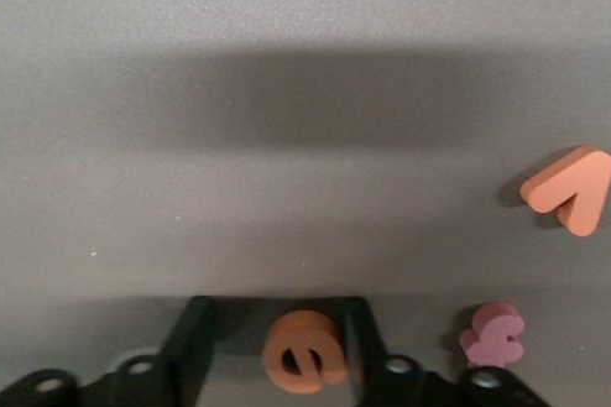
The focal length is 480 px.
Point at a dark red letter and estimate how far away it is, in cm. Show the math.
Position in the image: (492, 333)
Edge pixels: (460, 334), (521, 334)
Span in the image = 521 - 460 = 61 px
Actual span ≈ 1.8 cm
Depth = focal length · actual span / span in the image = 480 · 1.8 / 61 = 14.2 cm
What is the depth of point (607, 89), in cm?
13.5
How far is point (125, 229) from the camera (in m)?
0.147
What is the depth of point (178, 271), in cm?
15.0
